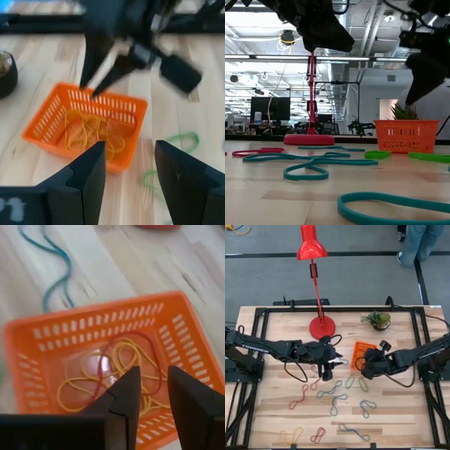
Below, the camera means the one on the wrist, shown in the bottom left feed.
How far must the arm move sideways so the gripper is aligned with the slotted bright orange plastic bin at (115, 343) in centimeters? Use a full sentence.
The sideways correction needed to align the end effector with the slotted bright orange plastic bin at (115, 343) is 3.1cm to the left.
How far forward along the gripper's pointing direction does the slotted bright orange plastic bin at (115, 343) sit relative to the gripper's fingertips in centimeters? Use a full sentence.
The remaining forward travel before the fingers are even with the slotted bright orange plastic bin at (115, 343) is 10.3cm.
